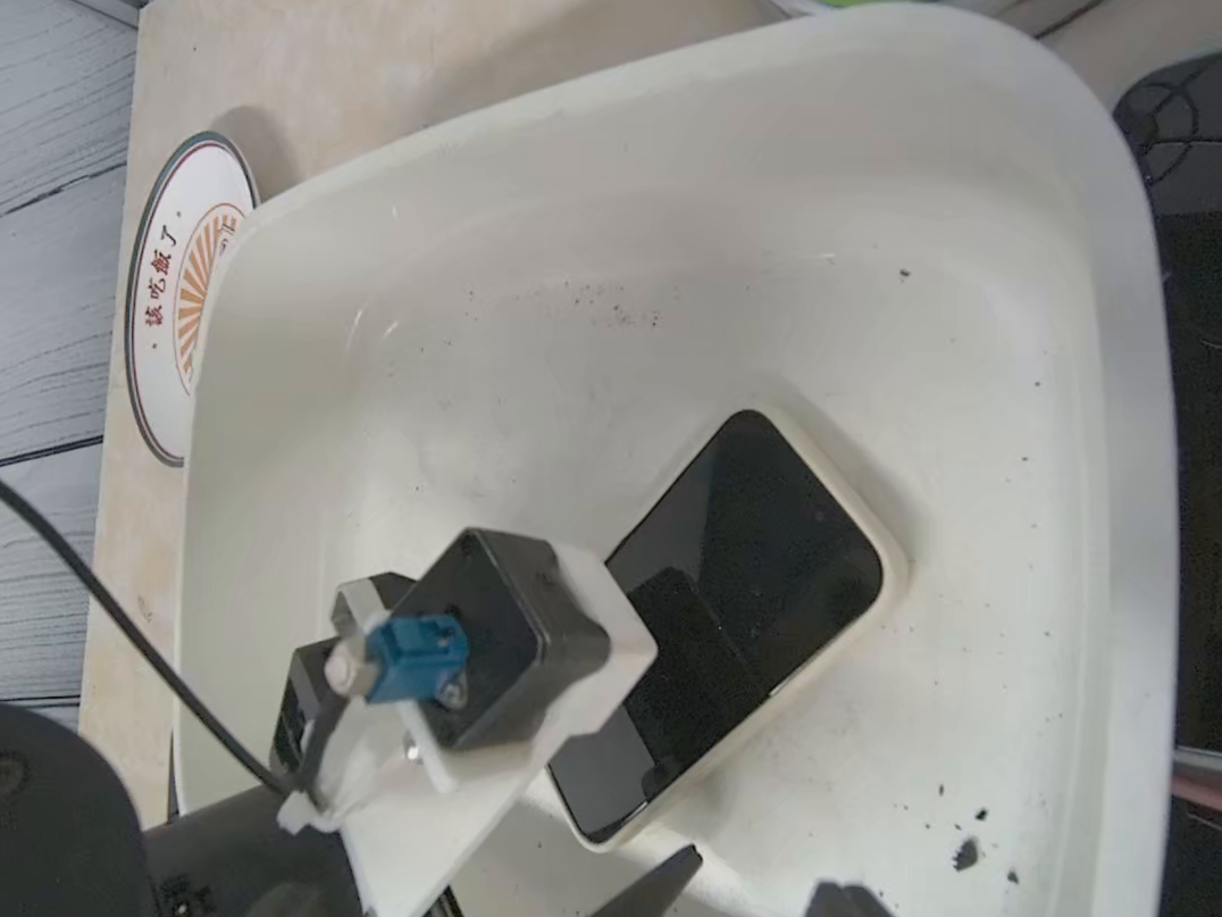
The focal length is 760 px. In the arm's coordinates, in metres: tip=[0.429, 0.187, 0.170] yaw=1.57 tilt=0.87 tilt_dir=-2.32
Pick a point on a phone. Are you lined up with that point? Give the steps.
Phone: at (758, 559)
Where the gripper would land if it went straight down: (940, 694)
Gap right in the picture ≈ -0.042 m
Gap up in the picture ≈ 0.034 m
Picture right, in the arm's axes = (cos(yaw), sin(yaw)) = (cos(1.57), sin(1.57)) = (0.001, 1.000)
Picture up, in the arm's axes = (-sin(yaw), cos(yaw)) = (-1.000, 0.001)
Move = gap right × picture right + gap up × picture up = -0.042 × (0.001, 1.000) + 0.034 × (-1.000, 0.001) = (-0.034, -0.042) m
New position = tip + move = (0.429, 0.187) + (-0.034, -0.042) = (0.395, 0.145) m
Length of the move = √((-0.034)² + (-0.042)²) = 0.054 m
Lined up (within 0.02 m)? 0.054 ≥ 0.02, so no
